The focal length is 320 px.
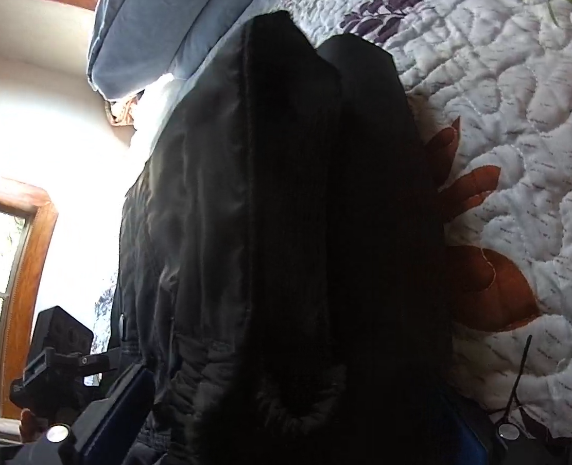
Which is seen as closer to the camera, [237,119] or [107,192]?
[237,119]

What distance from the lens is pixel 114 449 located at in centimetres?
6.4

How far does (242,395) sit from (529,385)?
8.4cm

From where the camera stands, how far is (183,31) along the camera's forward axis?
744 millimetres

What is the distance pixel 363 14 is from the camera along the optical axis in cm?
20.5

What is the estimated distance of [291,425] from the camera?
6.0 centimetres

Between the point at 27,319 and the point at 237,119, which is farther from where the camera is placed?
the point at 27,319

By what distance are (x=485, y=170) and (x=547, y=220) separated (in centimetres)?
3.2

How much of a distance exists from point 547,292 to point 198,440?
0.349 feet

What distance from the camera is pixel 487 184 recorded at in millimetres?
98

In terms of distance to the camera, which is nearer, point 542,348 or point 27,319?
point 542,348

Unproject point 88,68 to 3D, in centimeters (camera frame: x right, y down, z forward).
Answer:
(-66.1, -59.1, 82.3)

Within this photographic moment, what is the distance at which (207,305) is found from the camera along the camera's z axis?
0.263ft

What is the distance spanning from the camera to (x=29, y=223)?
1.385 meters

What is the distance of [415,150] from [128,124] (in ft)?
7.488

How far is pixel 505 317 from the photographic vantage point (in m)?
0.080

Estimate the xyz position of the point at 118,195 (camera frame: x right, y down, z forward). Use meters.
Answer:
(-1.049, -0.262, 1.782)

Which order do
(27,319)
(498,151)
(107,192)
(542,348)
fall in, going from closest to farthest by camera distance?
(542,348), (498,151), (27,319), (107,192)

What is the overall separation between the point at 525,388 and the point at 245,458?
0.084 m

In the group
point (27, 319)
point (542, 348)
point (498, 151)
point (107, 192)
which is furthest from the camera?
point (107, 192)

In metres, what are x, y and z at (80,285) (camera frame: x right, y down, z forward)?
(-1.121, 0.249, 1.435)

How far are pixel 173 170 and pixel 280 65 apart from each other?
56 mm

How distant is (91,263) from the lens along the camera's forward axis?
1523 millimetres
